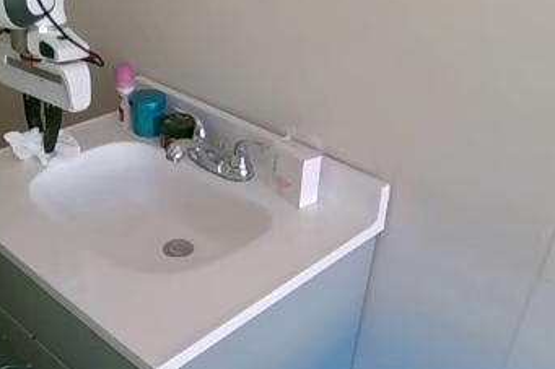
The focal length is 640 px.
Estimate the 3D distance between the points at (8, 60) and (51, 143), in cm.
15.2
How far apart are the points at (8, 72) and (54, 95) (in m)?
0.117
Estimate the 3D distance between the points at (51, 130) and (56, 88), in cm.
8.6
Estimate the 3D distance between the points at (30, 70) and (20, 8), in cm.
17.2
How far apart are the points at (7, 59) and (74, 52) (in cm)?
16.0
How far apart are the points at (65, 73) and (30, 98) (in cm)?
13.2
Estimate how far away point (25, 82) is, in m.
1.060
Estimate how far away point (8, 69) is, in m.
1.074
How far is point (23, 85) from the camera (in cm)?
106.5
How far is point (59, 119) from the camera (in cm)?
107.8
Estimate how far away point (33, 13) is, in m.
0.905
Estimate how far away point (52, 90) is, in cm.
102.4
